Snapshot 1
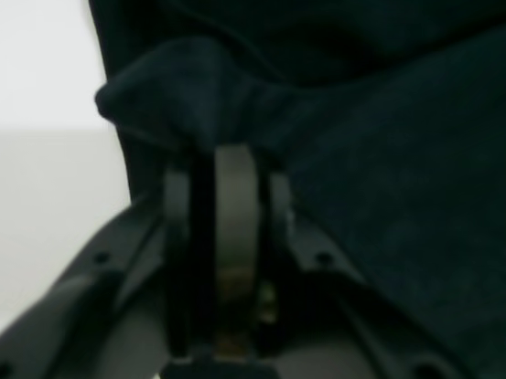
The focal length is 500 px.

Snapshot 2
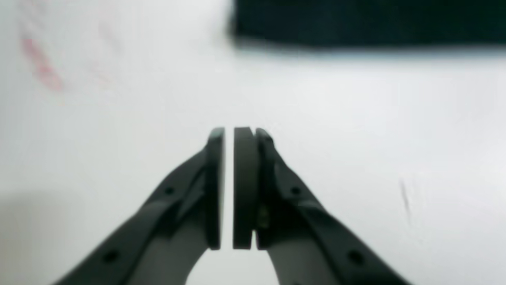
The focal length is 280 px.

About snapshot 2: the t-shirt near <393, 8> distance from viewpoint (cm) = 25.4
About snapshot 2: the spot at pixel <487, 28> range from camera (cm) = 24.4
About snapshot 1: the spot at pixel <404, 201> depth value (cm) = 16.9
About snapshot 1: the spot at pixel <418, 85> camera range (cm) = 16.2
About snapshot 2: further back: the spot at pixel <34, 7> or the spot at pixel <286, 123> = spot at pixel <34, 7>
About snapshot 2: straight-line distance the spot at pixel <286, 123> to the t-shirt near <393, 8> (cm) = 13.5
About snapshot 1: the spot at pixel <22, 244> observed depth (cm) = 20.1
